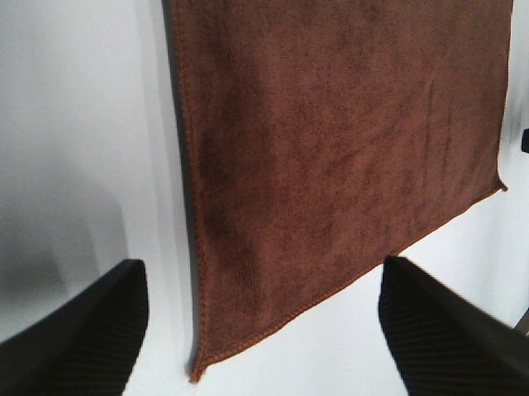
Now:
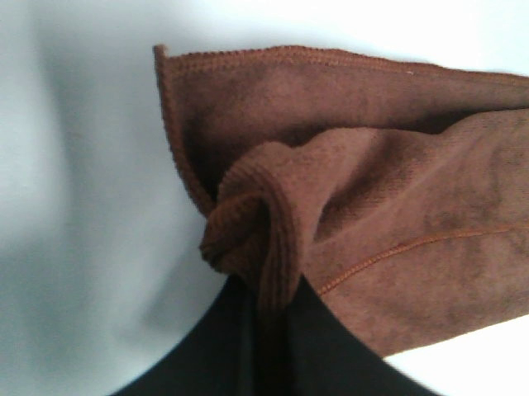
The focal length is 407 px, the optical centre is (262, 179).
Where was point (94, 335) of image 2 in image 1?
out of view
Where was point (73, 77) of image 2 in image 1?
out of view
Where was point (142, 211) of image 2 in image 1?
out of view
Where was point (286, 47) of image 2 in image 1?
out of view
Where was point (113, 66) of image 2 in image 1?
out of view
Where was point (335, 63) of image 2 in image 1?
out of view
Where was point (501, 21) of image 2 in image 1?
out of view
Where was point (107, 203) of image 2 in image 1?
out of view
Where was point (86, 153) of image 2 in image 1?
out of view
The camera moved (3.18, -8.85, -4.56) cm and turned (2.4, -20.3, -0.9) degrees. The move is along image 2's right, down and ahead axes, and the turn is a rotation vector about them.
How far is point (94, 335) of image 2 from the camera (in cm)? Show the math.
Same point in image 1: out of view, so can't triangulate
Depth ≈ 16.1 cm
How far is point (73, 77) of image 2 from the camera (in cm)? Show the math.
Same point in image 1: out of view, so can't triangulate
Depth ≈ 14.1 cm
